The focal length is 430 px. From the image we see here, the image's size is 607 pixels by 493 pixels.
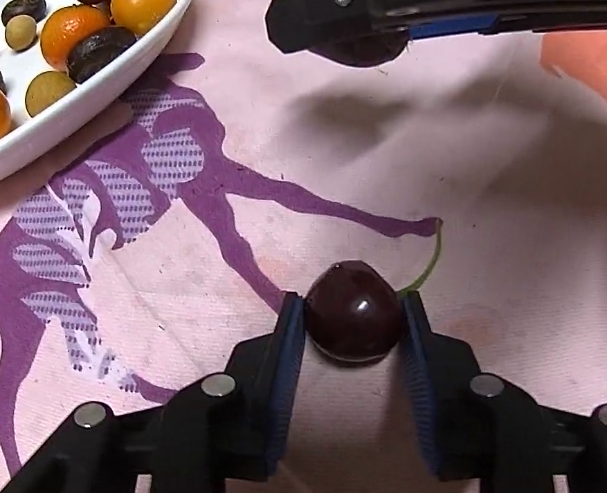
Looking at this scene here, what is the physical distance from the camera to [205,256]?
145 mm

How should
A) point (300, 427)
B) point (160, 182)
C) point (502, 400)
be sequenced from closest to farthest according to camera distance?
point (502, 400), point (300, 427), point (160, 182)

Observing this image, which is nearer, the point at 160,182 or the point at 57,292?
the point at 57,292

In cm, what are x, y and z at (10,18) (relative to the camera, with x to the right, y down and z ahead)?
(-22.7, -16.0, 22.9)

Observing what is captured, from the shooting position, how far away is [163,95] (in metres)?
0.191

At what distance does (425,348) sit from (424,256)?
0.050 metres

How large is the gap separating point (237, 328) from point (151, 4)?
155mm

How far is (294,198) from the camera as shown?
0.156 m

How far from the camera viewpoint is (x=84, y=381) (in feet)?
0.400

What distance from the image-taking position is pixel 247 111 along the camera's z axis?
0.179m

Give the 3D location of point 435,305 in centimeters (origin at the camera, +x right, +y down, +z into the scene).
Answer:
(4.1, 1.9, 12.8)

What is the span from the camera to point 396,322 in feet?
0.365

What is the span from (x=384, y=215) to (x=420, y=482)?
0.090m

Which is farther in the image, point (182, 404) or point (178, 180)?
point (178, 180)

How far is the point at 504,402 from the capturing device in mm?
72

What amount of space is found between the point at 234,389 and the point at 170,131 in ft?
0.423

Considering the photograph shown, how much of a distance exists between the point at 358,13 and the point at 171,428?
0.325 ft

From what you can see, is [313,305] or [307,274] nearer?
[313,305]

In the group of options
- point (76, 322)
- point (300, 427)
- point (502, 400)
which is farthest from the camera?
point (76, 322)

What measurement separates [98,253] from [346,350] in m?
0.098

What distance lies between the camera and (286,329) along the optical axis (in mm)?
107

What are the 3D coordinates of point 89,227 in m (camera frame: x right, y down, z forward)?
(-0.084, -0.006, 0.152)

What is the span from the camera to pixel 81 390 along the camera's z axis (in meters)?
0.120
